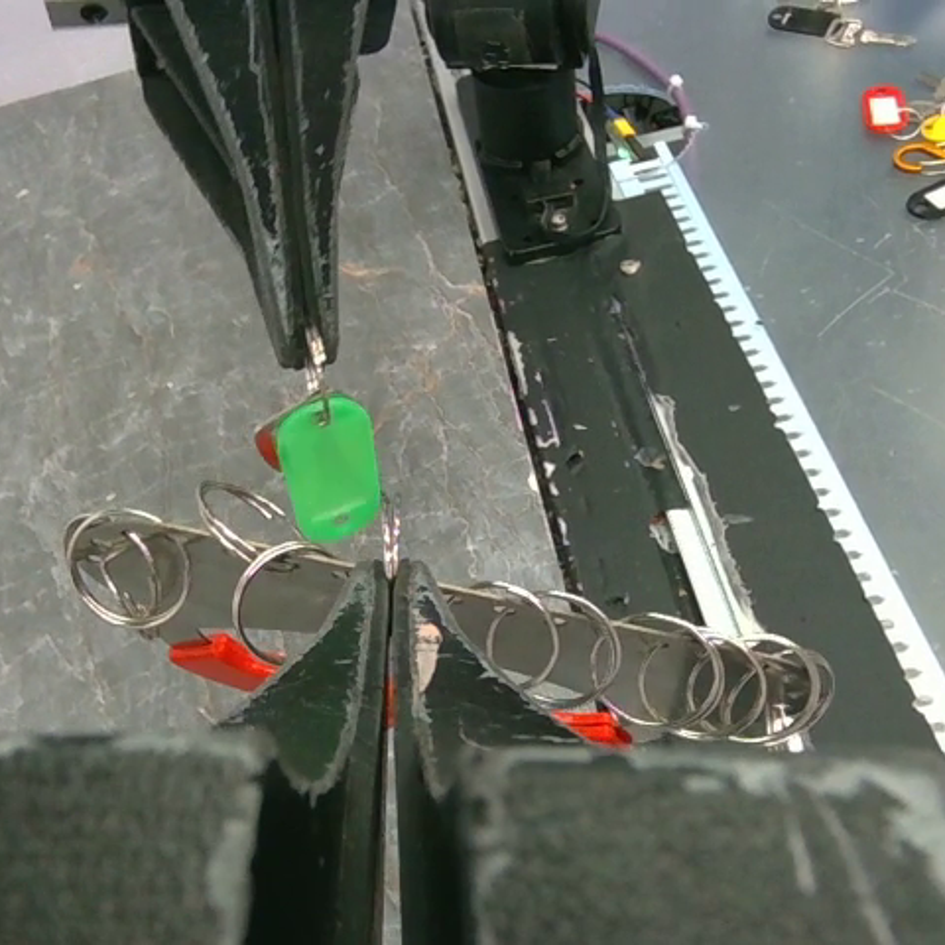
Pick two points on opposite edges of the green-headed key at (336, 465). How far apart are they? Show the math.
Actual size ≈ 2.0 cm
Edges: (287, 478), (375, 456)
Size in the image = √((375 − 287)² + (478 − 456)²) = 91 px
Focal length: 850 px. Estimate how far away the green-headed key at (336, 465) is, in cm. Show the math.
Distance = focal length × actual size / size in the image = 850 × 2.0 / 91 = 18.7 cm
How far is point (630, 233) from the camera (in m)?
0.496
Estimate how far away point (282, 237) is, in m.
0.165
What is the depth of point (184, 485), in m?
0.456
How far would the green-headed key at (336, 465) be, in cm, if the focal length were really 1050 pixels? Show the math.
Distance = focal length × actual size / size in the image = 1050 × 2.0 / 91 = 23.1 cm
